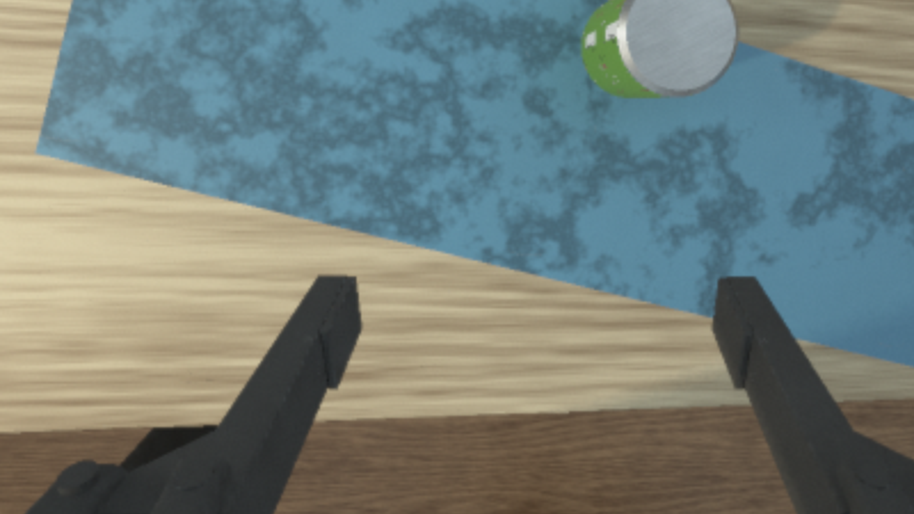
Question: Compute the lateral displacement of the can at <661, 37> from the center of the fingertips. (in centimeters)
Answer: Right by 7.0 centimeters

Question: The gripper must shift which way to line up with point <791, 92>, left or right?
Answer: Right

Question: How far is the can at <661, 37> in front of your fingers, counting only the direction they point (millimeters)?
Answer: 257 millimeters

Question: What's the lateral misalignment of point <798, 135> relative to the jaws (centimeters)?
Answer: Right by 20.2 centimeters

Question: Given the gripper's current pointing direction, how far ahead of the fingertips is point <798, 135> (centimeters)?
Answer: 36.3 centimeters

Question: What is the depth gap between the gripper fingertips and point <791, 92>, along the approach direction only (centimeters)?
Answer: 37.2 centimeters

